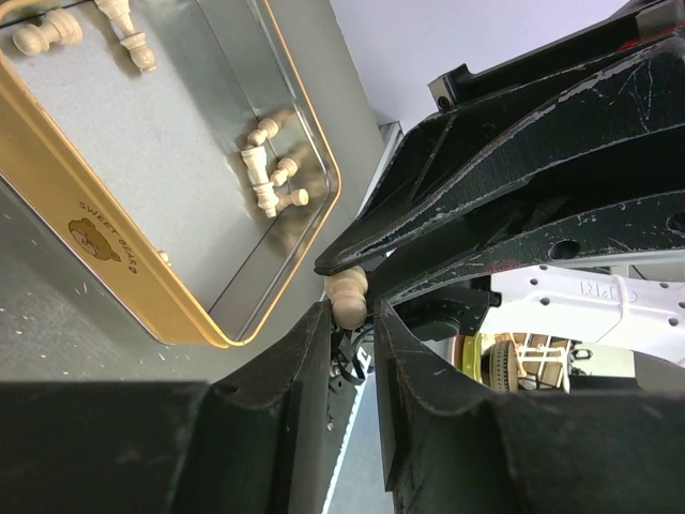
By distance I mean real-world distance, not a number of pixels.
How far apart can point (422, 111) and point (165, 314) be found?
1.668 feet

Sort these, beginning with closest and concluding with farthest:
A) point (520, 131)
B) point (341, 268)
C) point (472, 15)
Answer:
point (520, 131), point (341, 268), point (472, 15)

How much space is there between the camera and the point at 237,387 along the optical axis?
0.074 m

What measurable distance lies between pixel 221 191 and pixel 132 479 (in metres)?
0.289

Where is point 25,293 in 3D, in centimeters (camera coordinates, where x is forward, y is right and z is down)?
(19.1, -14.9, 1.7)

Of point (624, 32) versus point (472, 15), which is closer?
point (624, 32)

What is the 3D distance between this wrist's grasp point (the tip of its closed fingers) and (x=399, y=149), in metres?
0.076

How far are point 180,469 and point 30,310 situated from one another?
21.1cm

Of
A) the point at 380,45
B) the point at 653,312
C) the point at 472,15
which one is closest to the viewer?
the point at 653,312

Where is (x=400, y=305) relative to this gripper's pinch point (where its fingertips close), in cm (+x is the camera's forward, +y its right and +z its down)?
(24.3, 4.8, 2.6)

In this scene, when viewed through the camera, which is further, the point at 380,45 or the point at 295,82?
the point at 380,45

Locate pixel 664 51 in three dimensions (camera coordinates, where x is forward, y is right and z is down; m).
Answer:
(0.102, 0.078, -0.051)

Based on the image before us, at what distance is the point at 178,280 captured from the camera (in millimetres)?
199

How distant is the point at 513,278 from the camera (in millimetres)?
370

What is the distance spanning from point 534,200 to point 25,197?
0.221 meters

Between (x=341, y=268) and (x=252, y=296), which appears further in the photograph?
(x=252, y=296)

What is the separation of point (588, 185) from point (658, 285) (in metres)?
0.293

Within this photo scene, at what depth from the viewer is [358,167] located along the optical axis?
20.06 inches

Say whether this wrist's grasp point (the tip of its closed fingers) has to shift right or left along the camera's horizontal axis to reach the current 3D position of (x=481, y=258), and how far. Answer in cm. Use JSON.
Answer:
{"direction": "right", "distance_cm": 4.5}

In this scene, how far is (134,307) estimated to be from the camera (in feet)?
0.760

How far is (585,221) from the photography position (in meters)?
0.132

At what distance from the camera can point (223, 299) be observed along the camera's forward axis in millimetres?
290

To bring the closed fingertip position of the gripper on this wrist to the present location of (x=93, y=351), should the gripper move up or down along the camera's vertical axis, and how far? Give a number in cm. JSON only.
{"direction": "down", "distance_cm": 3.0}

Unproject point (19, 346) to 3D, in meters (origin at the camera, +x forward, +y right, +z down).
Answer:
(0.188, -0.149, 0.040)

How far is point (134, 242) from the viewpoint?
0.614 feet

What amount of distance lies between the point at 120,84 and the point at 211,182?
0.081 metres

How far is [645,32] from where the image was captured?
0.390ft
